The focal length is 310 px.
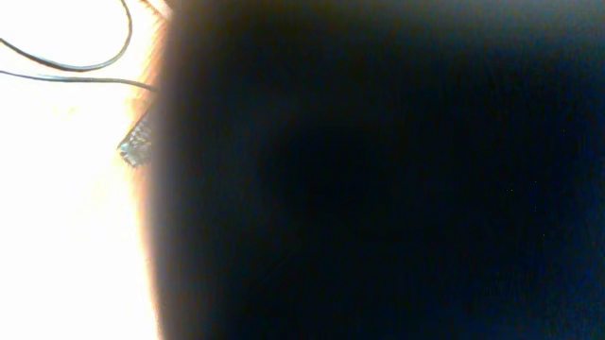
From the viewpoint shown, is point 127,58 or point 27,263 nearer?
point 27,263

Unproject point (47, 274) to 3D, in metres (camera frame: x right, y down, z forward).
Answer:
(-0.185, 0.075, 0.220)

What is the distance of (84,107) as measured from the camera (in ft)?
0.92

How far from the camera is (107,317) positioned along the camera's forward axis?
244 mm

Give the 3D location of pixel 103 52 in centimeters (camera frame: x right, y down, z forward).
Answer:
(-20.6, -12.3, 31.4)

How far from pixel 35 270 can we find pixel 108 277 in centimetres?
5.0

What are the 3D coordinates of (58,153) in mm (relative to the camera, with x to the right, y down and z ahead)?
(-201, -15, 250)

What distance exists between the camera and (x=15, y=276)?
0.675ft

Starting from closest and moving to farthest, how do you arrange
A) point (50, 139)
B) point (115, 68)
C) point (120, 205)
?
point (50, 139)
point (120, 205)
point (115, 68)

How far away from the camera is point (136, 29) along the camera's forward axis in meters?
0.36

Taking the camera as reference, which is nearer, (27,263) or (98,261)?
(27,263)

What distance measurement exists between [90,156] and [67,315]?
5.12 inches

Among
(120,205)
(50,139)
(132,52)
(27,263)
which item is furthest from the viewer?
(132,52)

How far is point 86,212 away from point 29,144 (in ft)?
0.21

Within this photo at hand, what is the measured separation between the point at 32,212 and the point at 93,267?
61 millimetres

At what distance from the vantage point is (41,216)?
0.23 m

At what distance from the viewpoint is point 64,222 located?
0.784 feet

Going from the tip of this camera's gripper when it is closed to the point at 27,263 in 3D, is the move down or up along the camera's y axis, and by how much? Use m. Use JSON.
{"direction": "down", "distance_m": 0.031}

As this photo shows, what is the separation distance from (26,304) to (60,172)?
0.10 meters

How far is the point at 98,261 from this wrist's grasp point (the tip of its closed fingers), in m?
0.23

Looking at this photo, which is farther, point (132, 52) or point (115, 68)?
point (132, 52)

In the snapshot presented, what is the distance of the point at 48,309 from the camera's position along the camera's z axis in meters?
0.21

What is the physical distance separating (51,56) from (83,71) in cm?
2.5

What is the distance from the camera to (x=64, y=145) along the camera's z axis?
256mm

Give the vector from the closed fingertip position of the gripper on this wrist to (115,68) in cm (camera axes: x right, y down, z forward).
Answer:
(-19.5, -14.2, 22.4)

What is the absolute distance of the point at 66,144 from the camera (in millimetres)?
258
